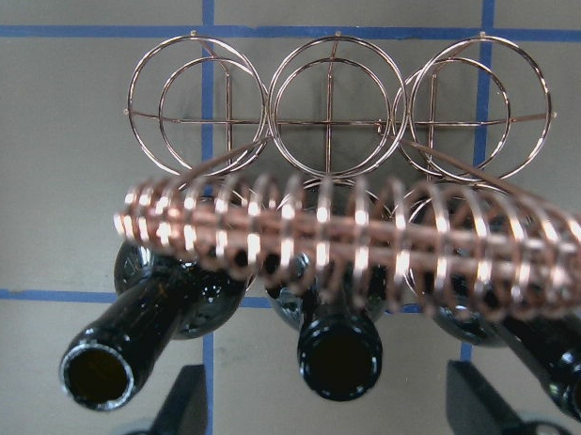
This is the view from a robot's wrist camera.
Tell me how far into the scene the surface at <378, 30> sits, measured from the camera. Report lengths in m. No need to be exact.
0.37 m.
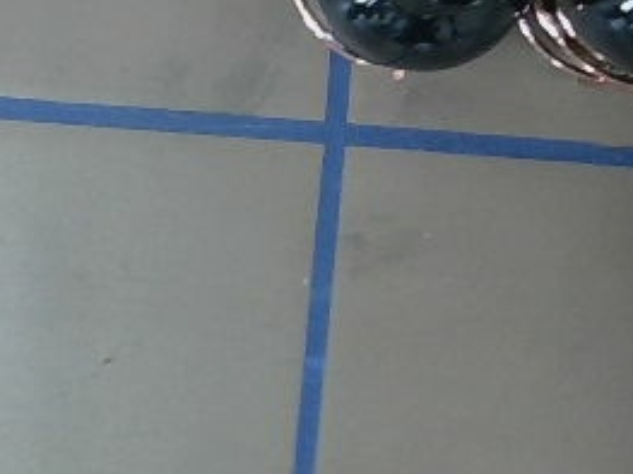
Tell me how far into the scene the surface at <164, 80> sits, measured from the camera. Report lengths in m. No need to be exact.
0.49 m.
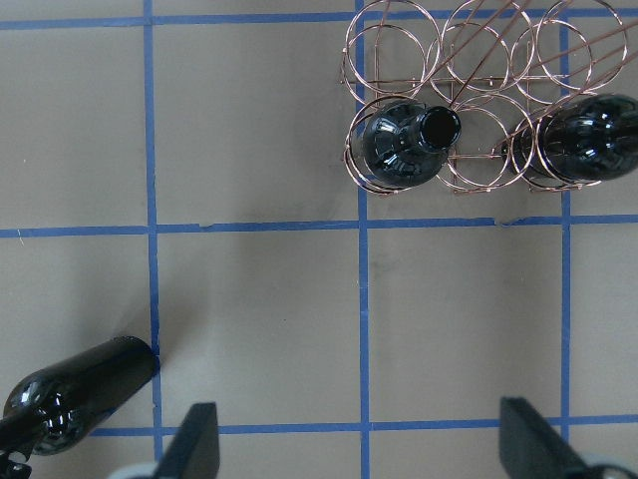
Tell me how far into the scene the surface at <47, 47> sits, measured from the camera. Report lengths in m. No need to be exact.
0.53 m.
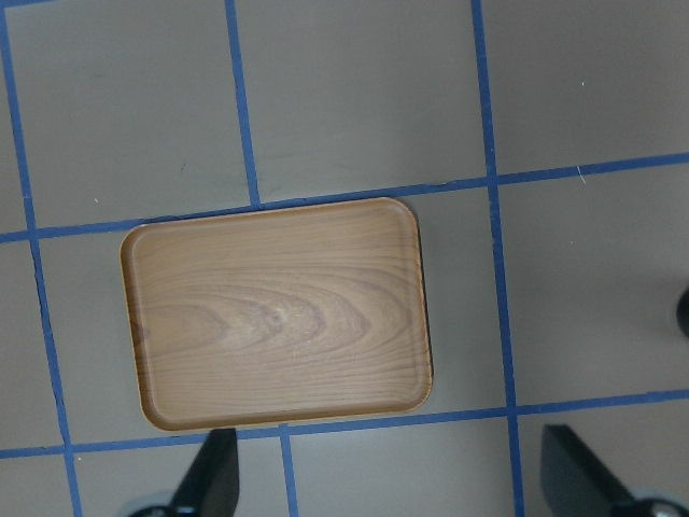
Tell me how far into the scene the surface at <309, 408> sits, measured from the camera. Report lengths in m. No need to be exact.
0.53 m.
